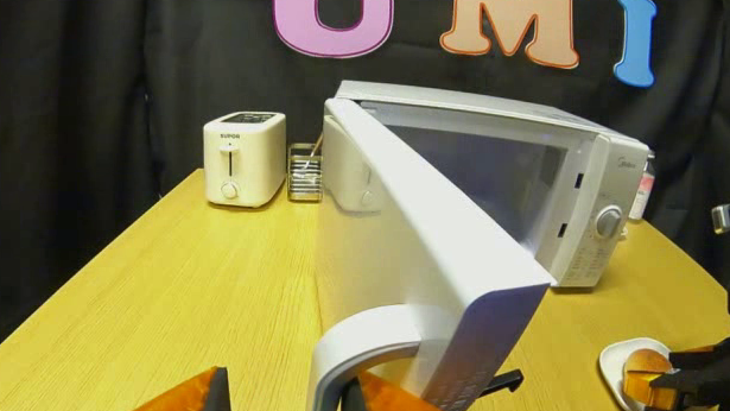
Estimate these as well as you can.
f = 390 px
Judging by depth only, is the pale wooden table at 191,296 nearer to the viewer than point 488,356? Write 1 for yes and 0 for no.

0

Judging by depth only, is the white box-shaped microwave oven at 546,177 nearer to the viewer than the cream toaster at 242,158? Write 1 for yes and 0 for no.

1

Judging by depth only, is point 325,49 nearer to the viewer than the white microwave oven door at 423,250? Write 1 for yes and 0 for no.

0

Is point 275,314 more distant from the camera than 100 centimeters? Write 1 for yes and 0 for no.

0

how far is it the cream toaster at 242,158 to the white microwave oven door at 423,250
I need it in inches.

22.3 inches

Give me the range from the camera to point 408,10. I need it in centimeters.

Maybe 73.9 centimeters.

